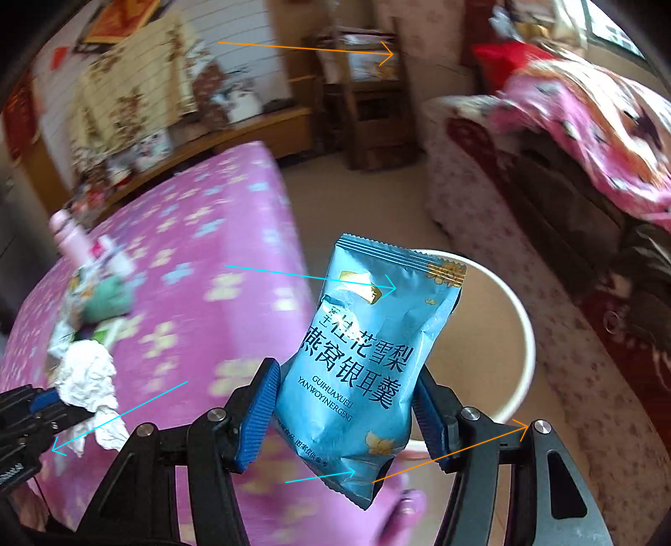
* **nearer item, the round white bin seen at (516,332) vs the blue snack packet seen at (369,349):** the blue snack packet
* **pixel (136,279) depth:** 30.6 centimeters
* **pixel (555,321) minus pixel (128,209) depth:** -15.1 centimeters
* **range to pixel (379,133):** 113.7 centimeters
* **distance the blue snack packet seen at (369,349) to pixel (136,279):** 38.2 centimeters
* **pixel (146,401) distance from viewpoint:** 18.1 centimeters
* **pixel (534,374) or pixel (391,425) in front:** pixel (391,425)
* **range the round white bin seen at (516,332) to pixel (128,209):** 97.5 centimeters
